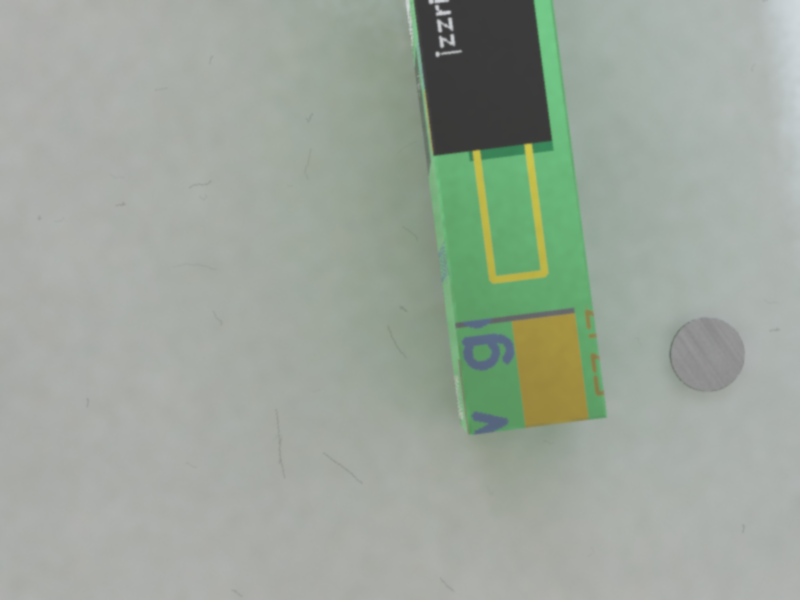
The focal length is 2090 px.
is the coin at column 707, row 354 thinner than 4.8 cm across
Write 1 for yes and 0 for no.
1
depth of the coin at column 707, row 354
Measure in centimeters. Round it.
63 cm.
